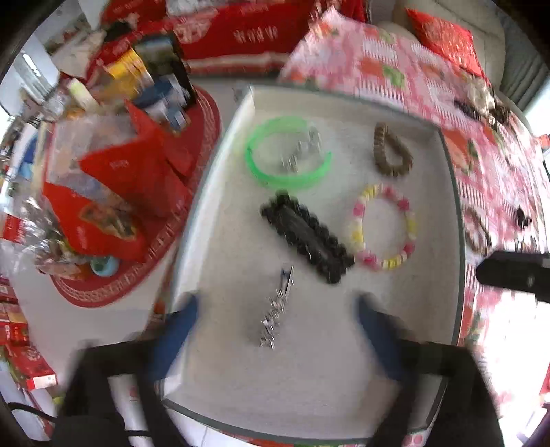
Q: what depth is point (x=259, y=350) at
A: About 13.7 cm from the camera.
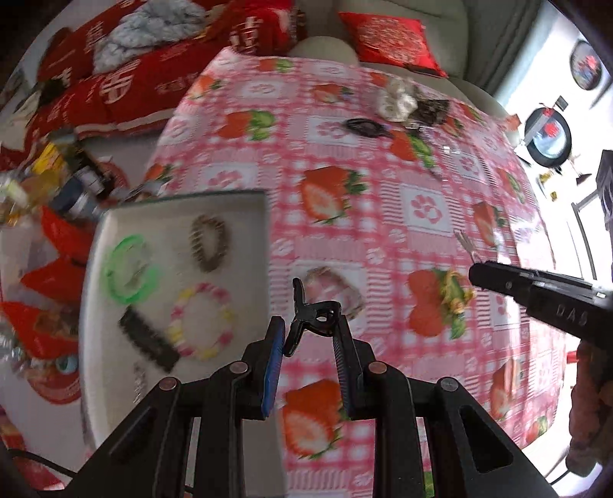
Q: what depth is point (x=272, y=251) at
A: About 23.7 cm from the camera.
